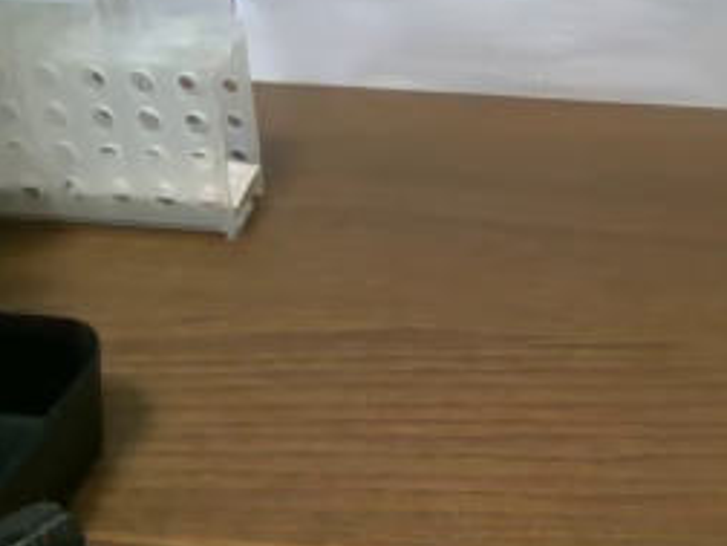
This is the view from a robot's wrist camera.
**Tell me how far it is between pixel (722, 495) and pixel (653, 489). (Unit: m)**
0.025 metres

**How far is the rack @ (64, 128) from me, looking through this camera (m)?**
0.479 metres

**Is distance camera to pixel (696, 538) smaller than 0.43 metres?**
Yes

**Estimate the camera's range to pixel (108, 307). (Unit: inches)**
17.3 inches

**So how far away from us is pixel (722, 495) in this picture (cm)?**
31.6 centimetres

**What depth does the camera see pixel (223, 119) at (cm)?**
46.5 centimetres

